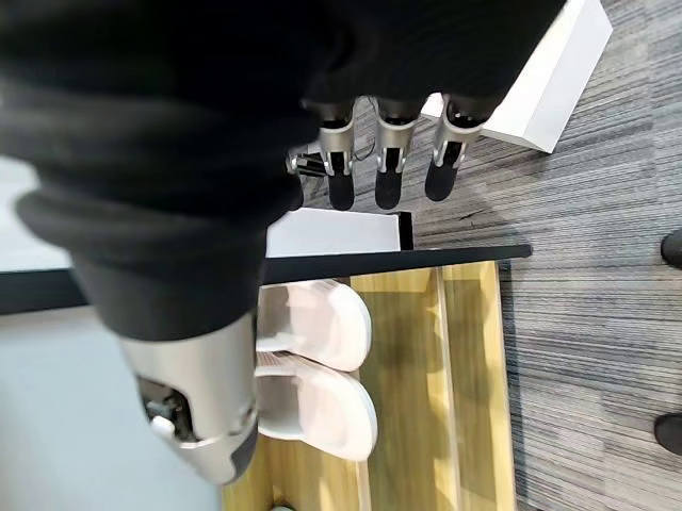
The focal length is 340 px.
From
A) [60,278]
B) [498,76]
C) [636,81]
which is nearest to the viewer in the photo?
[498,76]

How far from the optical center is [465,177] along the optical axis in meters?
0.725

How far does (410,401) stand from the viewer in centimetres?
52.8

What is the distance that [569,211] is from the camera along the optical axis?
0.583 metres

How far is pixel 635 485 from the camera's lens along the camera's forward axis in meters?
0.529

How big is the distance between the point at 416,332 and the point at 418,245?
368 millimetres

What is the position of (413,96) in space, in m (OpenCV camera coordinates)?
(0.019, -0.038, 0.072)

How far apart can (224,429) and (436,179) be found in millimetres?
145

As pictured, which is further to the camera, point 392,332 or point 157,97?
point 392,332

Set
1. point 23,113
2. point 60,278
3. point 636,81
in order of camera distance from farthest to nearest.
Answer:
point 636,81 > point 60,278 > point 23,113

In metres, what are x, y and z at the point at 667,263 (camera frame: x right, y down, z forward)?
(0.499, -0.012, 0.482)

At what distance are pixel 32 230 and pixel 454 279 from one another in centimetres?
66.6

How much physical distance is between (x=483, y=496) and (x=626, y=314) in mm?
416

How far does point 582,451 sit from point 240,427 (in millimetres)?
752

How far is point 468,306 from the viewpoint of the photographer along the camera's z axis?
63.2cm

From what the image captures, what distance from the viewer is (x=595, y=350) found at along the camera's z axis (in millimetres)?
568

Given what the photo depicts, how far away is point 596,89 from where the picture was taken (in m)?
0.538

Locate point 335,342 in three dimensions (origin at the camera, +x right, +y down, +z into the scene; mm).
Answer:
(10, 75, 350)

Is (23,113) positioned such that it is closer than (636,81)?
Yes

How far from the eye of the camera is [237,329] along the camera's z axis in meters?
0.067

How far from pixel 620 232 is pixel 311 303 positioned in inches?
20.35

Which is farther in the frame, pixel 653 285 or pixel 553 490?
pixel 553 490

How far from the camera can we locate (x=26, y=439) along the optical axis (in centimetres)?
38.0
